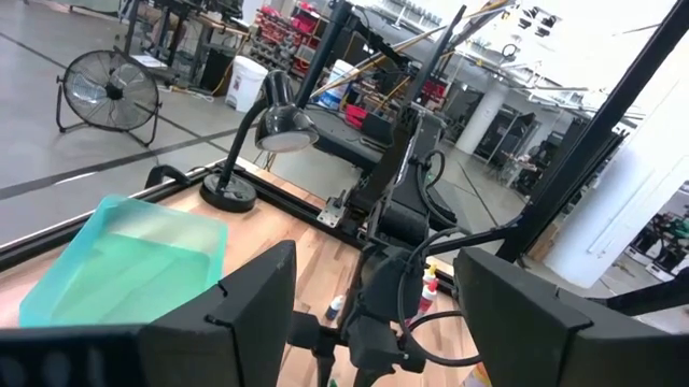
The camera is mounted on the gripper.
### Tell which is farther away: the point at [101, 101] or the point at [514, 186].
The point at [514, 186] is the farther one.

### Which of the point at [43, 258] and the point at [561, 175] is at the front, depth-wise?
Going with the point at [43, 258].

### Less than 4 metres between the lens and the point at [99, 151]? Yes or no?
yes

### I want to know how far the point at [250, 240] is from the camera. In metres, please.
The point at [250, 240] sits about 0.70 metres away.

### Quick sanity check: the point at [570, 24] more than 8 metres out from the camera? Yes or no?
no

